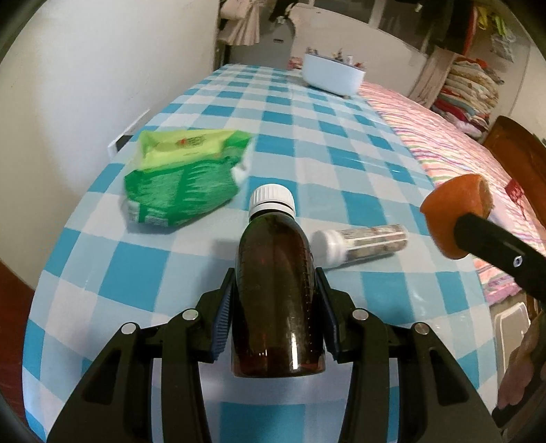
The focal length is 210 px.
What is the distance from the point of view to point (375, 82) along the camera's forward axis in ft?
6.652

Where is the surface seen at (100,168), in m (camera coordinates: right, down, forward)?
(-0.445, -0.139, 0.404)

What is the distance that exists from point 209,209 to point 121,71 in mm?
561

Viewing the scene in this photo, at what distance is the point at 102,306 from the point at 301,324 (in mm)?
157

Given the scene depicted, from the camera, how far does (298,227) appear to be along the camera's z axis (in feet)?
0.365

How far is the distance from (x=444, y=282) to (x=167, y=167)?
1.096 feet

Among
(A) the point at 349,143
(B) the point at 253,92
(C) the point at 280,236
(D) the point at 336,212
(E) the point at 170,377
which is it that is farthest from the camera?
(B) the point at 253,92

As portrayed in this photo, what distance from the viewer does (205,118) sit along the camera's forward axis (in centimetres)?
32.9

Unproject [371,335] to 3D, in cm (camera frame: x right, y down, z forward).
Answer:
(3.4, 3.9, 6.0)

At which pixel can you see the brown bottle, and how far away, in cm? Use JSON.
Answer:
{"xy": [276, 300], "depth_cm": 8.0}

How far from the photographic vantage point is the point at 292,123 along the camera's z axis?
36.0cm

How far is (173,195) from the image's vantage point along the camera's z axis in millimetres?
169

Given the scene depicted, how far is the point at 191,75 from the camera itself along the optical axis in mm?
855

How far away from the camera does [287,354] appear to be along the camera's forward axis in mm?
67

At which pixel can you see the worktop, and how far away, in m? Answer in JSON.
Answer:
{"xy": [342, 141], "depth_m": 0.347}

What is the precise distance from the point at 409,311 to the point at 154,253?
0.780ft

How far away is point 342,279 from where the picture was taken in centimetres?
17.4

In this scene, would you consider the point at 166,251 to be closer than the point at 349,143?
Yes

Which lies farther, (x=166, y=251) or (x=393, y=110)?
(x=393, y=110)
